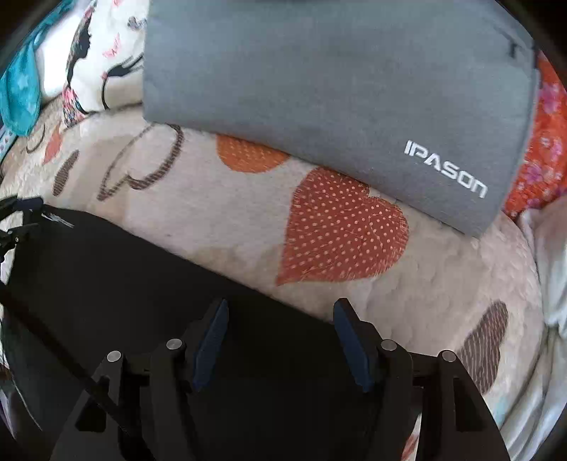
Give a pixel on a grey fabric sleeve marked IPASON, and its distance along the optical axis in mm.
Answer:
[337,89], 117 mm

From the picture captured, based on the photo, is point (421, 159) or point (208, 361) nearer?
point (208, 361)

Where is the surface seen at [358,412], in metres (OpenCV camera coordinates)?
(0.046, 0.099, 0.094)

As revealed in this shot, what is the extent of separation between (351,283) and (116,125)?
0.355m

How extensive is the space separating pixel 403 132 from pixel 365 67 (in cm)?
5.1

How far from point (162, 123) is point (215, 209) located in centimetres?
15.2

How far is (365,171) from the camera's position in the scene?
0.143 m

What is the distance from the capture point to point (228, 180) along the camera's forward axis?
0.159m

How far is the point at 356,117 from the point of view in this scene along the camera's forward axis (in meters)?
0.124

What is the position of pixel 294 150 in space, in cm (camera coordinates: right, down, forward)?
(1.1, -7.2, 15.7)

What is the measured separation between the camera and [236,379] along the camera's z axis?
10.5 cm

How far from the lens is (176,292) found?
12.2cm

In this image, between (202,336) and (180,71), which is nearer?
(202,336)

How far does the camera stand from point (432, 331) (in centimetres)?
11.3

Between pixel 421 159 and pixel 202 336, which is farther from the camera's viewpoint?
pixel 421 159

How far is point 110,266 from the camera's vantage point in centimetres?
12.8

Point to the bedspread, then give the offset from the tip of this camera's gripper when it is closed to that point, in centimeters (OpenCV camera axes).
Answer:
(229, 219), offset (-3.6, -5.4, 1.8)

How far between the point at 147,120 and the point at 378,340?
1.000ft

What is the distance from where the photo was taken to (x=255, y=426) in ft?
0.307
